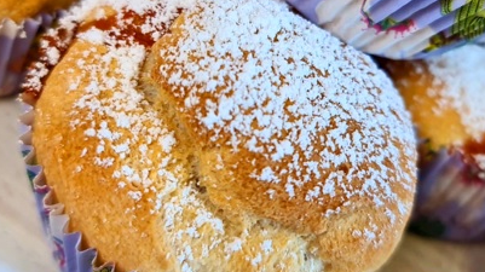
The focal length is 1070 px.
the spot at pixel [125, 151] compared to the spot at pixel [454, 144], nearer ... the spot at pixel [125, 151]
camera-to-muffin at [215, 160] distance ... 17.5 cm
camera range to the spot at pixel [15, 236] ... 19.6 cm
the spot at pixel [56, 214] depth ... 17.6 cm
